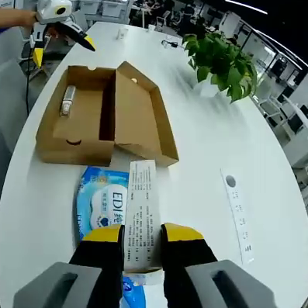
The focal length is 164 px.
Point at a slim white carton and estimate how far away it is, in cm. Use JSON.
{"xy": [142, 211], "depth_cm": 12.4}
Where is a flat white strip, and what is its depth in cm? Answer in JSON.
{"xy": [238, 214], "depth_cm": 37.7}
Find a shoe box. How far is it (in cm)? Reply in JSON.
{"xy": [97, 113], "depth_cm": 44.2}
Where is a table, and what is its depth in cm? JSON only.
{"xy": [204, 156], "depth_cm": 46.5}
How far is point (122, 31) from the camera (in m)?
0.863
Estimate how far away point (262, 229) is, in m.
0.365
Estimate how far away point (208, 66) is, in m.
0.534
